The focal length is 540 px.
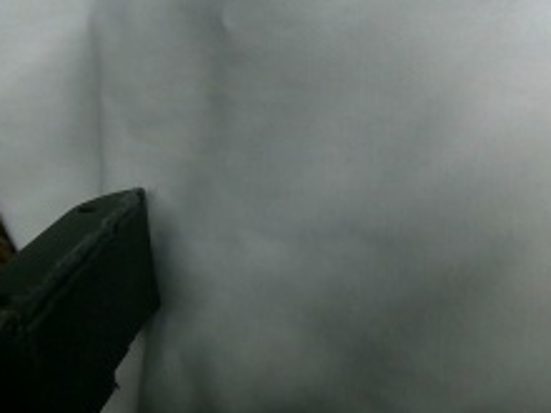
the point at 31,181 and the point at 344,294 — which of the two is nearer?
the point at 344,294

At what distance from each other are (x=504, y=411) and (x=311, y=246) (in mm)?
36

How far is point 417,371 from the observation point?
77 mm

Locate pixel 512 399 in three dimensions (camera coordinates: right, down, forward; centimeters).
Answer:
(3.3, 2.7, 7.3)

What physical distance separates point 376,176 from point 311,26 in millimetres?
27

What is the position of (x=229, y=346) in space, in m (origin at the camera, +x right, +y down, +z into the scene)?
(-0.007, 0.023, 0.092)

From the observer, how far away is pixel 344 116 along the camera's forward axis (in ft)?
0.272

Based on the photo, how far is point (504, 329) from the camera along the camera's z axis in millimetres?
73

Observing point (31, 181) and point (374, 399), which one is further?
point (31, 181)

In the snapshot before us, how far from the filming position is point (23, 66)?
13.4 centimetres

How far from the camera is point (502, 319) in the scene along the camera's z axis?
7.3cm

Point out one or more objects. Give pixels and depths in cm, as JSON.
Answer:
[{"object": "white cloth", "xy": [391, 133], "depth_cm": 7.9}]

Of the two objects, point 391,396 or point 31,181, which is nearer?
point 391,396

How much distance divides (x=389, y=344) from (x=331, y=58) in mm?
45

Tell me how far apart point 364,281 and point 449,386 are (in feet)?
0.062

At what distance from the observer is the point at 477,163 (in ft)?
0.244

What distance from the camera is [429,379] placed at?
0.077 m

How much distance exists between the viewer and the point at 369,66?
0.269 feet
